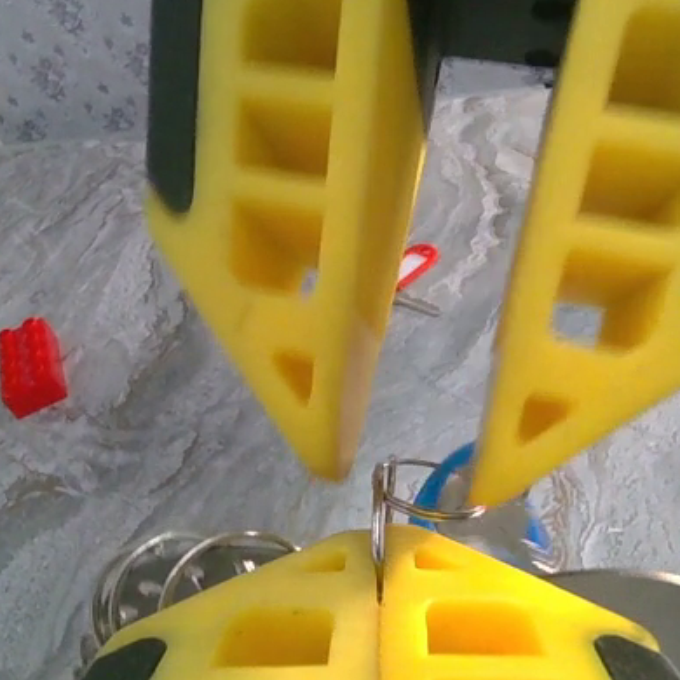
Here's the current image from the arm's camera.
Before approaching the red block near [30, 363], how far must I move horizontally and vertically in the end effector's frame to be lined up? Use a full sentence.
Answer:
The sideways and vertical offset from the gripper's axis to the red block near [30, 363] is 20.7 cm to the left and 13.3 cm down.
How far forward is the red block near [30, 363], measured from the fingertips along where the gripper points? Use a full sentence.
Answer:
The gripper's remaining advance to be level with the red block near [30, 363] is 28.5 cm.
